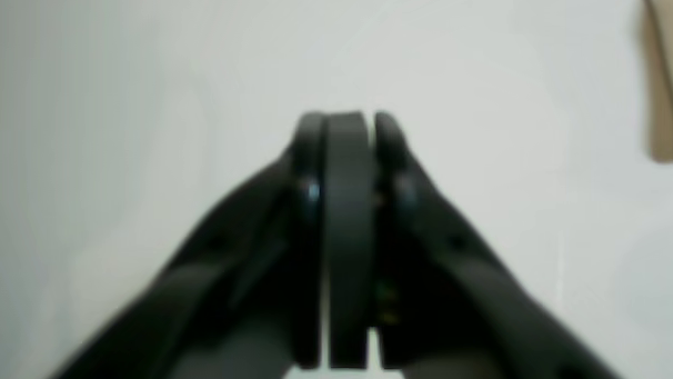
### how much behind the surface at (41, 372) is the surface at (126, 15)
4.3 centimetres

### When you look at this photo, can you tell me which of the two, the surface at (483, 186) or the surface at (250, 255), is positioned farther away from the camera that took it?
the surface at (483, 186)

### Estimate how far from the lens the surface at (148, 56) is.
24.7 centimetres

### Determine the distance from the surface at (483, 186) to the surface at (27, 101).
20.8 centimetres

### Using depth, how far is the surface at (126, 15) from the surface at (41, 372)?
14.8 centimetres

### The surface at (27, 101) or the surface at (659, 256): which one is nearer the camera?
the surface at (659, 256)

